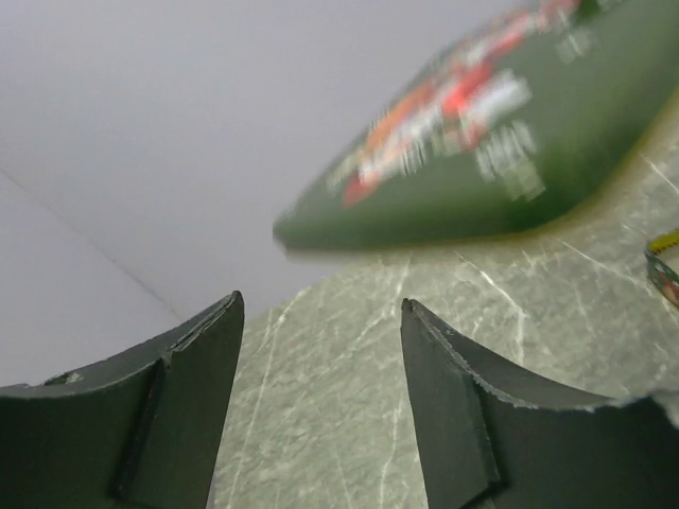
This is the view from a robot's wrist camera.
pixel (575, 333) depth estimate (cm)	46.7
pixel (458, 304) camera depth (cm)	57.3
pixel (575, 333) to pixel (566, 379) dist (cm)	5.7
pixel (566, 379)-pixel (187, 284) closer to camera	pixel (566, 379)
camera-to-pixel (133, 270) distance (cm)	68.0
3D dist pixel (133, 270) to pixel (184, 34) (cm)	37.5
